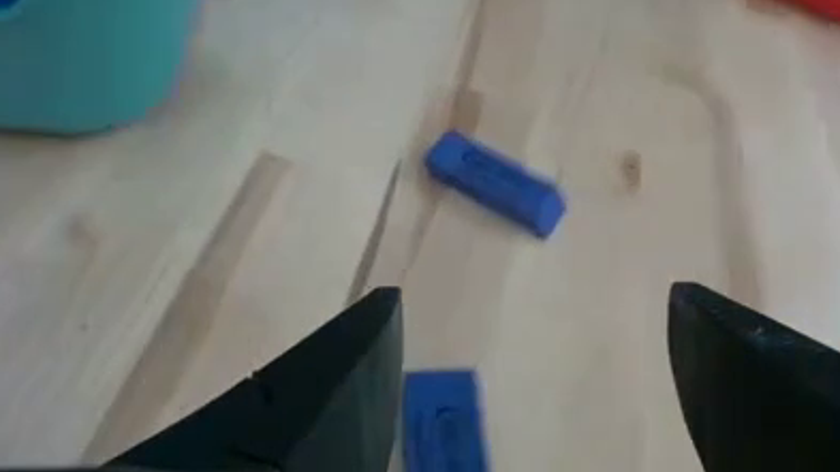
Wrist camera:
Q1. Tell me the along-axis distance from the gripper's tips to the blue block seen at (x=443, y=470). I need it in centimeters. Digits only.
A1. 3.5

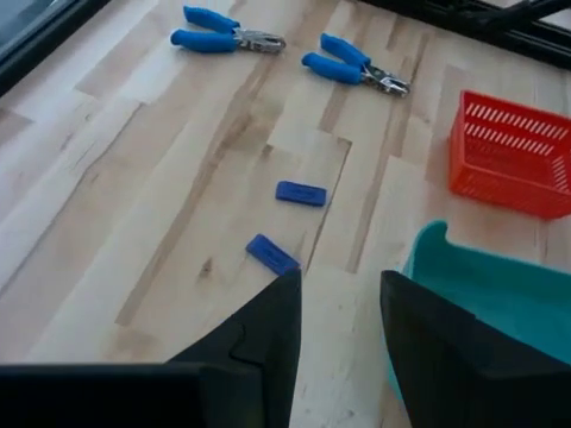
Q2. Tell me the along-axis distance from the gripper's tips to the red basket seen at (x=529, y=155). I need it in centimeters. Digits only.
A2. 36.2

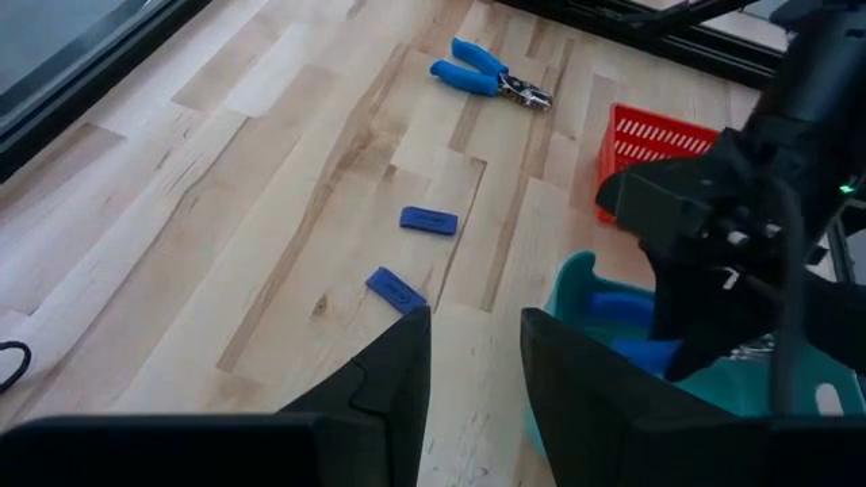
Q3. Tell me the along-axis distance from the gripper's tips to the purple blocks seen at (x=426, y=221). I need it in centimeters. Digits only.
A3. 27.2

